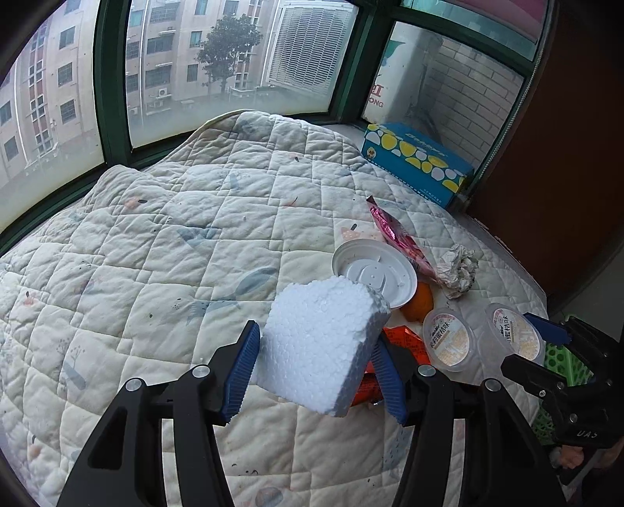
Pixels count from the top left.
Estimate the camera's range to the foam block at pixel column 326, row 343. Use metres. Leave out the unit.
0.096
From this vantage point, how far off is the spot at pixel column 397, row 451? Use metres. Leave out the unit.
0.151
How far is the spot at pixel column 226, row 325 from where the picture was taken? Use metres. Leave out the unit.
0.197
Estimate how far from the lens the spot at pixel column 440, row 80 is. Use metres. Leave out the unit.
0.747
